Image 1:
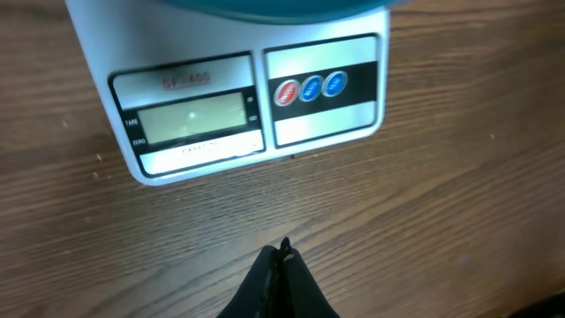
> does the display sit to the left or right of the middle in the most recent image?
left
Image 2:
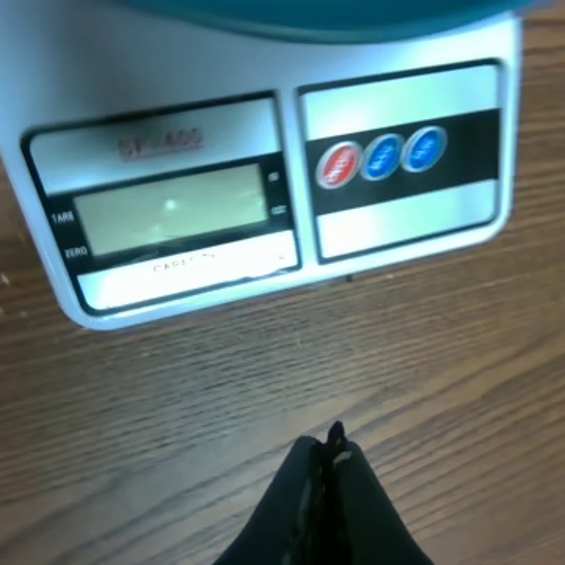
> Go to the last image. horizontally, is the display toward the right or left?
left
